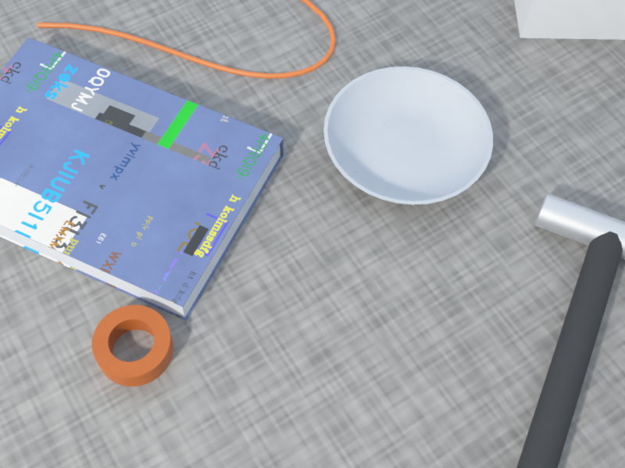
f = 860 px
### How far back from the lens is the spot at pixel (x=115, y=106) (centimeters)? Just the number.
68.8

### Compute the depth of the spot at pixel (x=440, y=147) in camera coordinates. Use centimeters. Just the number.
70.3

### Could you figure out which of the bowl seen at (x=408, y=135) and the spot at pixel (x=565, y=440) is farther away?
bowl seen at (x=408, y=135)

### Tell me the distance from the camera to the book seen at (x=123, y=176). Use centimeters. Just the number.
65.6

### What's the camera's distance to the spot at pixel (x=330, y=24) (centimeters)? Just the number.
76.6

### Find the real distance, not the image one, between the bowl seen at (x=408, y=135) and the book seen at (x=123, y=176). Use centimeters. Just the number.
23.3

